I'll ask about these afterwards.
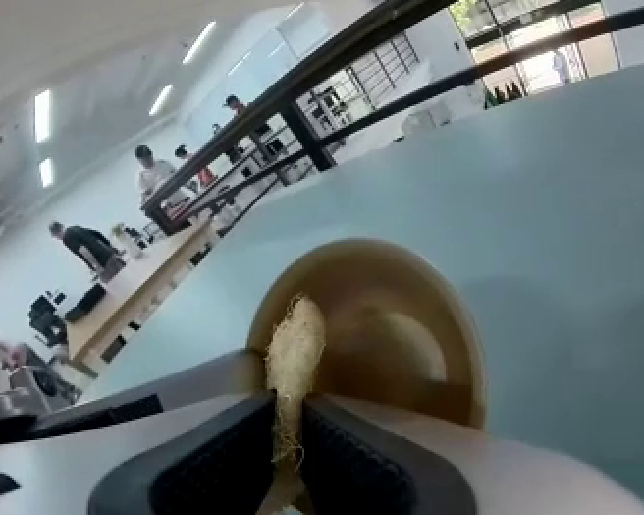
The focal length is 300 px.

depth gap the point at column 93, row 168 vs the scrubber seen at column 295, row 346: 461 centimetres.
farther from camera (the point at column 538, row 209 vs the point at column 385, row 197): The point at column 385, row 197.
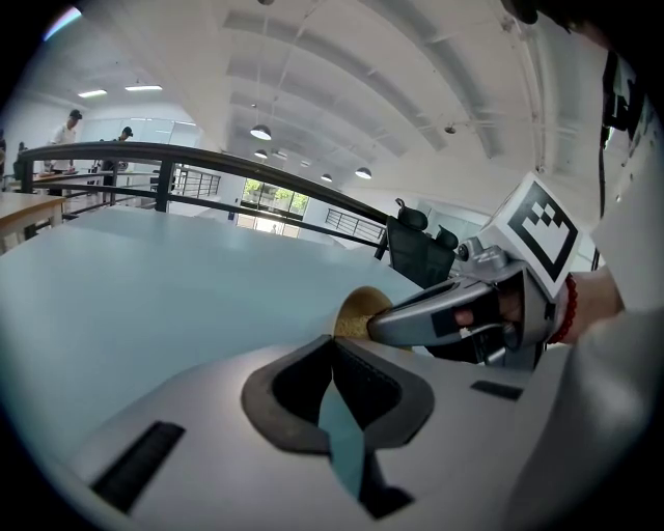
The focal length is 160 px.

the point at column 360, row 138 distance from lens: 393 centimetres.
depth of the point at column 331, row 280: 39 centimetres.
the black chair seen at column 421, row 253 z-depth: 98 centimetres.
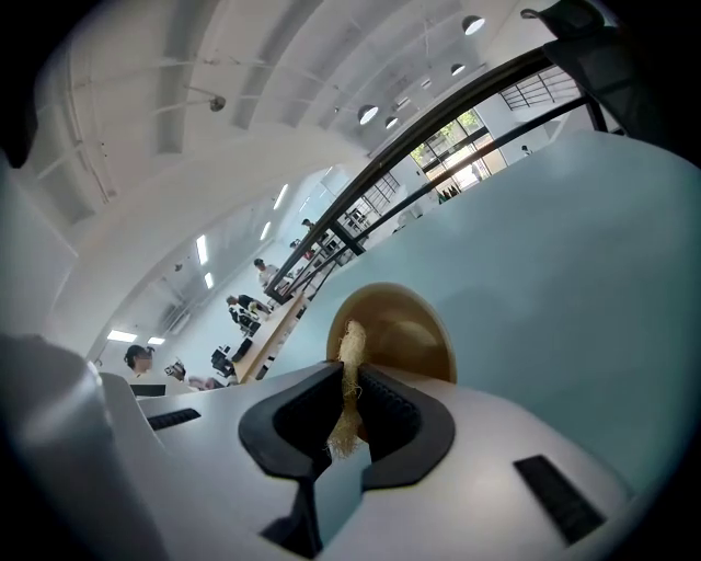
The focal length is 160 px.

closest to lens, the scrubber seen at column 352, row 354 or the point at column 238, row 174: The scrubber seen at column 352, row 354.
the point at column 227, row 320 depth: 468 centimetres.
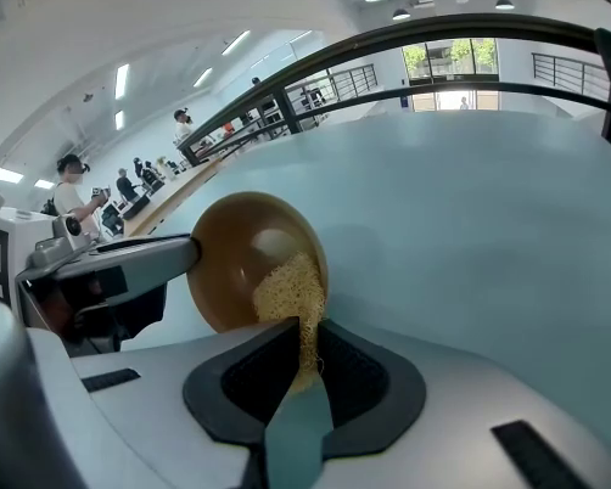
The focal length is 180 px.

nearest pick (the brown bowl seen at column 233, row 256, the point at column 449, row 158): The brown bowl seen at column 233, row 256.
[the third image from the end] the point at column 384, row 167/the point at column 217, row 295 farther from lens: The point at column 384, row 167.
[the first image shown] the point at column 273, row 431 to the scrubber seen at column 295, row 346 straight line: 3 centimetres.
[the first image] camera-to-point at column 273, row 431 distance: 10 centimetres.
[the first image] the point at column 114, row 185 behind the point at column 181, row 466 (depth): 484 centimetres.
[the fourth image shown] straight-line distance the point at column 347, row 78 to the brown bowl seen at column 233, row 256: 570 centimetres.
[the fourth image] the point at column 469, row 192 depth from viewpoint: 16 centimetres.
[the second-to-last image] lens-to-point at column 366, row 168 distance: 62 centimetres.
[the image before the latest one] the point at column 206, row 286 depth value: 450 centimetres.
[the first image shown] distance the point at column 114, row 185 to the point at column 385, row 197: 623 centimetres.
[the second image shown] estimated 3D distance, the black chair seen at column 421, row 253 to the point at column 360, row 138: 470 centimetres.
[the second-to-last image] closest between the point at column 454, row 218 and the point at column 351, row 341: The point at column 351, row 341.
